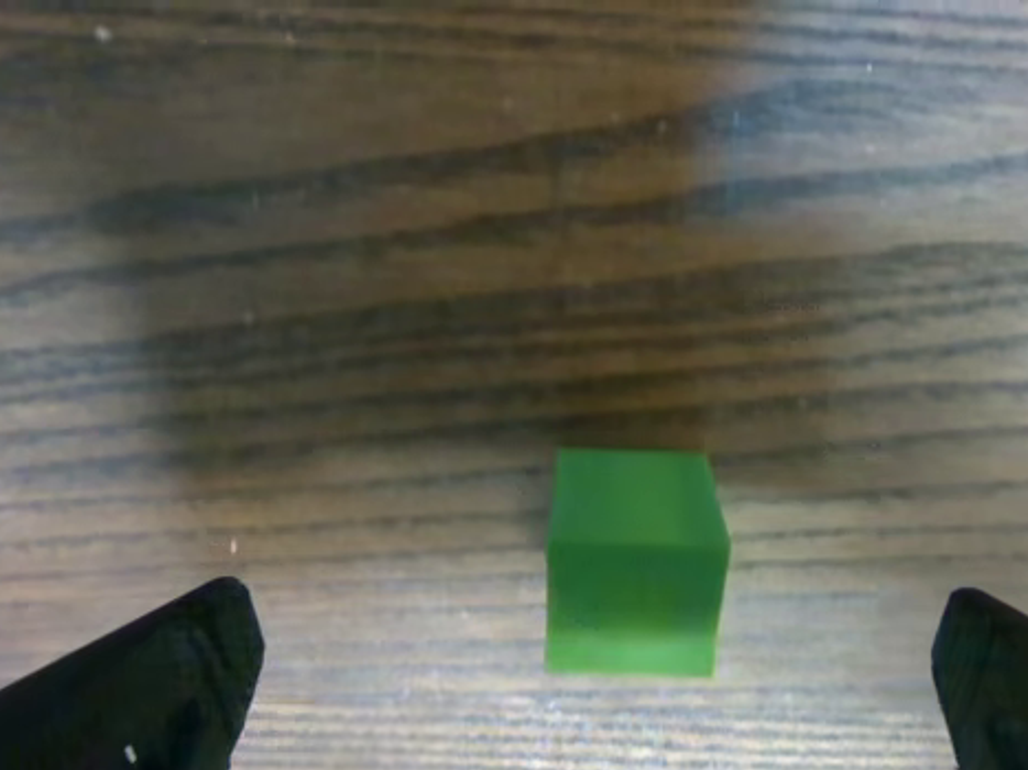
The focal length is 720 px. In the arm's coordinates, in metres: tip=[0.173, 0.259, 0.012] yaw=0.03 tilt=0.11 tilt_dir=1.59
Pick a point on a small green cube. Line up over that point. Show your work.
Small green cube: at (639, 559)
Going straight down, the gripper lands at: (596, 602)
Gap right in the image ~ 0.006 m
Gap up in the image ~ 0.007 m
Image right, in the arm's axes = (cos(yaw), sin(yaw)) = (cos(0.03), sin(0.03)) = (1.000, 0.030)
Image up, in the arm's axes = (-sin(yaw), cos(yaw)) = (-0.030, 1.000)
Move = gap right * image right + gap up * image up = 0.006 * (1.000, 0.030) + 0.007 * (-0.030, 1.000) = (0.006, 0.007) m
New position = tip + move = (0.173, 0.259) + (0.006, 0.007) = (0.179, 0.266) m
Length of the move = sqrt(0.006**2 + 0.007**2) = 0.009 m
Lined up to begin with (within 0.02 m)? 0.009 < 0.02, so yes
